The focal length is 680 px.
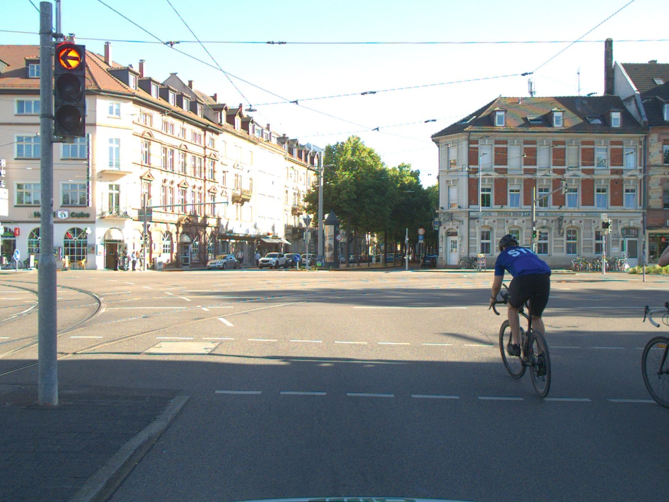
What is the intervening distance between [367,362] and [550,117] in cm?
5453

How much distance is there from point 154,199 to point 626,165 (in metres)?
42.2

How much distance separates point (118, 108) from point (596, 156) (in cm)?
4153

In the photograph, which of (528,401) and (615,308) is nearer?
(528,401)

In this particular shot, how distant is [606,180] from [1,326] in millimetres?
55195

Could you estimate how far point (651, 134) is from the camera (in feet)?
192

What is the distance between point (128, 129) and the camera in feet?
191

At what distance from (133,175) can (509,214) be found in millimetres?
32803

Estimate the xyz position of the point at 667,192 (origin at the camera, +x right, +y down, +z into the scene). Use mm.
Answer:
(28988, -4840, 59199)

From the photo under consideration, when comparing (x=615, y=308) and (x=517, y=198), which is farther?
(x=517, y=198)

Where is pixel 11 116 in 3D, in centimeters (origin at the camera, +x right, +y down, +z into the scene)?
(-2726, -1087, 5666)

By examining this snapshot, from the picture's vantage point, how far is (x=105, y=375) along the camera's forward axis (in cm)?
753

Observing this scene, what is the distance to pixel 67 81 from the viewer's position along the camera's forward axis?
6.04m

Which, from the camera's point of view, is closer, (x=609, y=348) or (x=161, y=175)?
(x=609, y=348)

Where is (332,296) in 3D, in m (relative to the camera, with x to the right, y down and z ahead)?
(-0.07, 1.29, 20.22)

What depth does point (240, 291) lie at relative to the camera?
22155 mm

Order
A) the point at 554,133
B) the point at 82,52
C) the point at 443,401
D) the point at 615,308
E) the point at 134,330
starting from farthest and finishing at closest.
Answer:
the point at 554,133
the point at 615,308
the point at 134,330
the point at 443,401
the point at 82,52

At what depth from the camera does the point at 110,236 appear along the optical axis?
187 feet

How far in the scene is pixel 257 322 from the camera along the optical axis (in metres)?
13.0

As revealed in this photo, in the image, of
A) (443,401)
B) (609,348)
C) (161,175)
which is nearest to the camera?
(443,401)

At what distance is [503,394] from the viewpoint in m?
7.22

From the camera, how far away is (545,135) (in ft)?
191

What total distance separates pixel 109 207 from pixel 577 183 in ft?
132
